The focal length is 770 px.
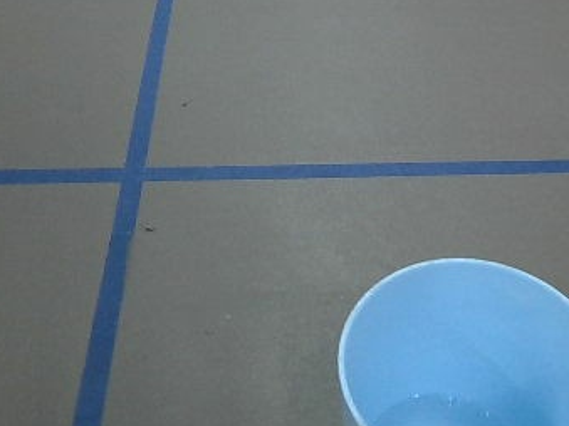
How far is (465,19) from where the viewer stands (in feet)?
1.65

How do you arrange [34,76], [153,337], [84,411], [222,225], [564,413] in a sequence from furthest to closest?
1. [34,76]
2. [222,225]
3. [153,337]
4. [84,411]
5. [564,413]

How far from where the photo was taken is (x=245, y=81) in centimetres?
45.1

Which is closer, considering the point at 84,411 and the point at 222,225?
the point at 84,411

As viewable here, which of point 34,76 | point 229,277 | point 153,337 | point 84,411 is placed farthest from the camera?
point 34,76

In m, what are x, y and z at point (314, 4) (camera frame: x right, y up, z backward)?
(0.020, 0.140, -0.514)

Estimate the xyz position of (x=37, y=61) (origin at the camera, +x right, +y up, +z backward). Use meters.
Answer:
(-0.141, 0.088, -0.464)

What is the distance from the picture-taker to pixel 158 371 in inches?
12.32

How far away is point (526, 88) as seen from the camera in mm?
448

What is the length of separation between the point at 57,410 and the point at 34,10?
293 mm

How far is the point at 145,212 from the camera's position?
0.38 meters

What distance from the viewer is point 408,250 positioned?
0.36 metres

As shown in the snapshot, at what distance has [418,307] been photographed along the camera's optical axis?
255 millimetres

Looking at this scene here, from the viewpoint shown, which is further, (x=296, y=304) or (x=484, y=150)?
(x=484, y=150)

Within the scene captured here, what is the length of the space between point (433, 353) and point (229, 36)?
281mm

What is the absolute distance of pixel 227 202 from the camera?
1.245 feet

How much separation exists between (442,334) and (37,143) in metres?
0.24

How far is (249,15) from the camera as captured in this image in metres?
0.50

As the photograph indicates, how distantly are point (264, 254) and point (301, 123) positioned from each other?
3.82 inches

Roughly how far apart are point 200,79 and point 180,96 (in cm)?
1.9

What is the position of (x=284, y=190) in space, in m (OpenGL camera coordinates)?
(0.000, 0.011, -0.385)

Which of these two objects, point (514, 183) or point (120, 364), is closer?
point (120, 364)

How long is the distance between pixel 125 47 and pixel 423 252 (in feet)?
0.76
